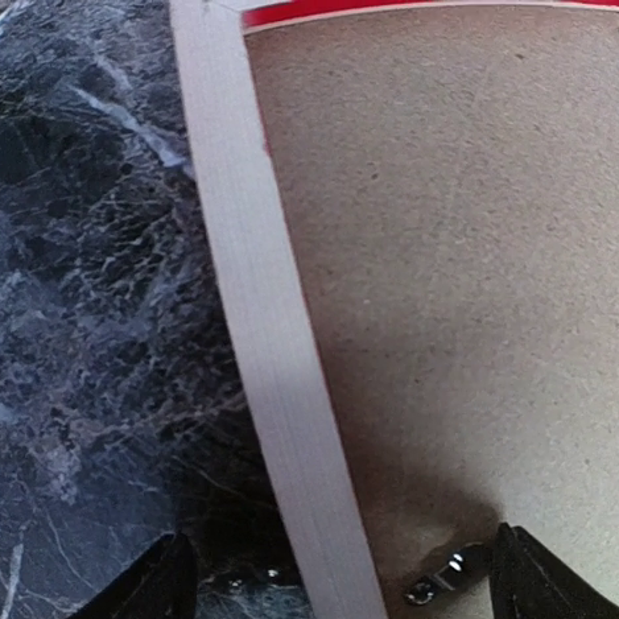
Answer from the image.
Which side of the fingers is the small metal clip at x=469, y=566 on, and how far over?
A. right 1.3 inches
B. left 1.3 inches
A.
